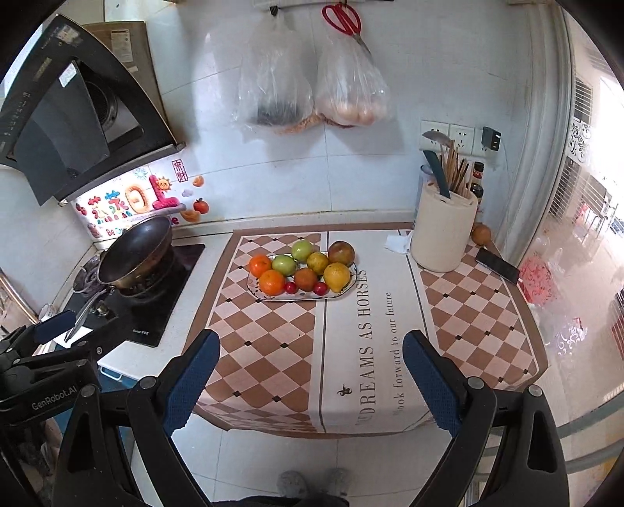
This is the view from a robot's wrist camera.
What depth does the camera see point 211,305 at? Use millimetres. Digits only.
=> 588
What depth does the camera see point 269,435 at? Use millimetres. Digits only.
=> 947
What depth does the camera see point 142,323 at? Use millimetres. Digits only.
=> 555
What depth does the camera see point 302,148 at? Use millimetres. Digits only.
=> 610
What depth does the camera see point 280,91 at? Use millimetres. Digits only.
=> 409
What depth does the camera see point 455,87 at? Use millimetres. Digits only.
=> 417
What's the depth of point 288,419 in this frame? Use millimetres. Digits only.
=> 428
